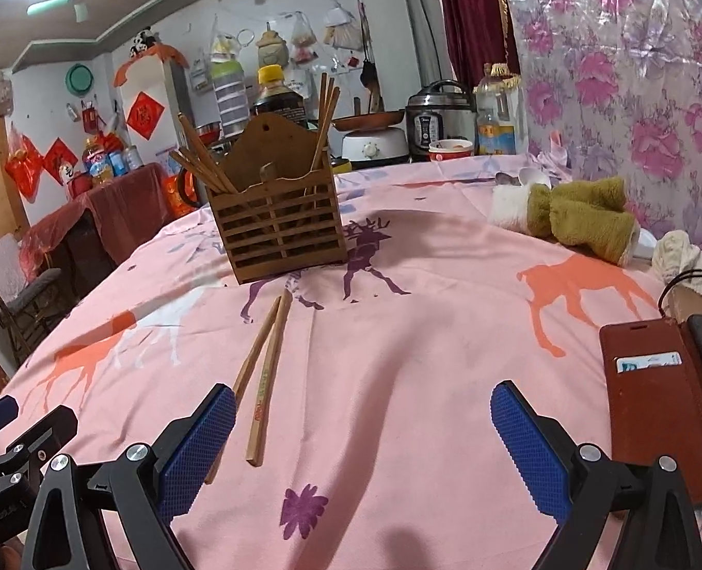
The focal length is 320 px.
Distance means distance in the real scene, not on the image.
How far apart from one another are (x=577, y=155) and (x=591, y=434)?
0.60 m

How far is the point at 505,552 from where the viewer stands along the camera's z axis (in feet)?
0.31

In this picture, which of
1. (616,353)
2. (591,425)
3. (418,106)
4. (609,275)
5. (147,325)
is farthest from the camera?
(418,106)

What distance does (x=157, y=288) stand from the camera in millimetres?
430

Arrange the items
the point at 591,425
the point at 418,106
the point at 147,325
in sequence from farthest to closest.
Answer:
the point at 418,106
the point at 147,325
the point at 591,425

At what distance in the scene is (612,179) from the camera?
9.53 inches

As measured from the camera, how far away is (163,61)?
5.713ft

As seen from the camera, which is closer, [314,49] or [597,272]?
[597,272]

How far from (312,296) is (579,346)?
0.25m

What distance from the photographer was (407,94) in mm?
2043

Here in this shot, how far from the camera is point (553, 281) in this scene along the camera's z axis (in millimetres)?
260

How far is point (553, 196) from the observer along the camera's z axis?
1.003 ft

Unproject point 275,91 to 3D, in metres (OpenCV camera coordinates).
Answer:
(-0.101, -0.255, 0.355)

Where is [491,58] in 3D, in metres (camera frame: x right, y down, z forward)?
(0.346, -0.580, 0.592)

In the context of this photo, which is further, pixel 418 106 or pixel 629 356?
pixel 418 106

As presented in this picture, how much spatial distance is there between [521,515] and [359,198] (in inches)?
21.70

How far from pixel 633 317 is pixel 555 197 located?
17.0 centimetres

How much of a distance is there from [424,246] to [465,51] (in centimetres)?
101.4

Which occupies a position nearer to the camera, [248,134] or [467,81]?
[248,134]

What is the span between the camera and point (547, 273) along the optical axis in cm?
27.1

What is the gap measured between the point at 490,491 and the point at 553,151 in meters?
0.74

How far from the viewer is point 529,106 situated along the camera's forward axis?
607 mm

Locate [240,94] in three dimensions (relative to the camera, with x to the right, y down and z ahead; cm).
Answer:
(-82.0, -139.9, 192.0)
